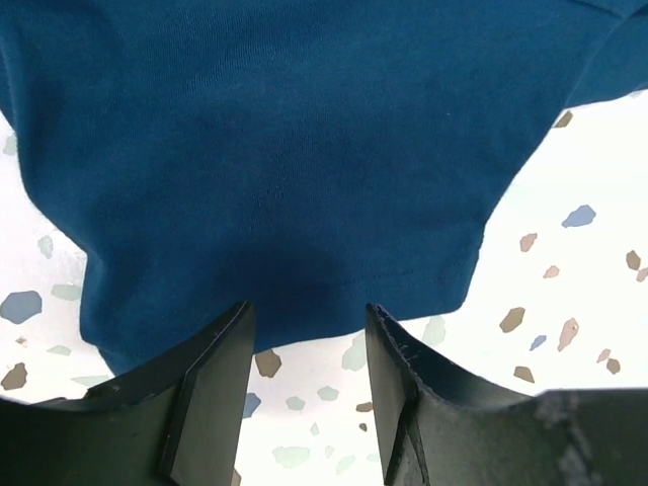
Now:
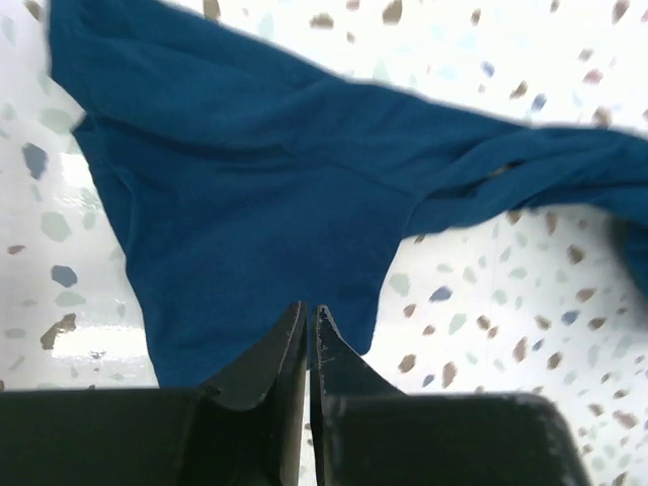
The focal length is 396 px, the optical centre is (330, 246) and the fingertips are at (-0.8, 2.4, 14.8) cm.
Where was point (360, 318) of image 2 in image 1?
[455, 255]
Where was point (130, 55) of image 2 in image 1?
out of view
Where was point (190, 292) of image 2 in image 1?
[156, 221]
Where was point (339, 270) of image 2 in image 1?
[429, 176]
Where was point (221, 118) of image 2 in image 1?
out of view
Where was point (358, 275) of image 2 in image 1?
[465, 185]
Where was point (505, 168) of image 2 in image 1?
out of view
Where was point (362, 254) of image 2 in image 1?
[480, 143]
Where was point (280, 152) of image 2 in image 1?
out of view
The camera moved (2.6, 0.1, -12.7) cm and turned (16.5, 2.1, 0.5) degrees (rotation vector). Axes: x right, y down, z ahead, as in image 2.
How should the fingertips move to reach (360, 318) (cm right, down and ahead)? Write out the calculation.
Match in image 1: (455, 255)
Lens distortion: small
Without the rotation = (455, 255) rotated by (-16.5, -2.1, -0.5) degrees = (445, 371)
Parallax in x = 445 - 360 = 85 px
Pixels from centre = 445 - 330 = 115 px
Depth = (focal length * move right - pixels from centre * move ahead) / parallax = (396 * 2.6 - 115 * (-12.7)) / 85 = (1029.6 - (-1460.5)) / 85 = 2490.1 / 85 = 29.3 cm
Right of the camera = (x - centre x) * depth / focal length = (360 - 330) * 29.3 / 396 = 2.2 cm
Down from the camera = (y - centre y) * depth / focal length = (318 - 246) * 29.3 / 396 = 5.3 cm
From the fingertips = (right, down, depth) - fingertips = (2.2, 5.3, 29.3) - (-0.8, 2.4, 14.8) = (3.0, 2.9, 14.5) cm
Is that point where the fingertips would close? no
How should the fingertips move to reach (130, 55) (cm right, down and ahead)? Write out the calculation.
Match in image 1: out of view, so can't triangulate
Depth: about 23.7 cm
Right of the camera: about -12.2 cm
Down from the camera: about -11.6 cm
From the fingertips = (right, down, depth) - fingertips = (-12.2, -11.6, 23.7) - (-0.8, 2.4, 14.8) = (-11.4, -14.0, 8.9) cm
Is that point where the fingertips would close? no
